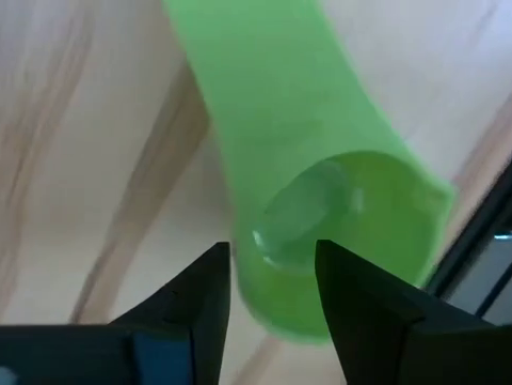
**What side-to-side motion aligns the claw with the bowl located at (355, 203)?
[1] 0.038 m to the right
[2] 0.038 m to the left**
[1]

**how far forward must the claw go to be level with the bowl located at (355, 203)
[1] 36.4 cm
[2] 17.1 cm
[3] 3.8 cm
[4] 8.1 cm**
[3]

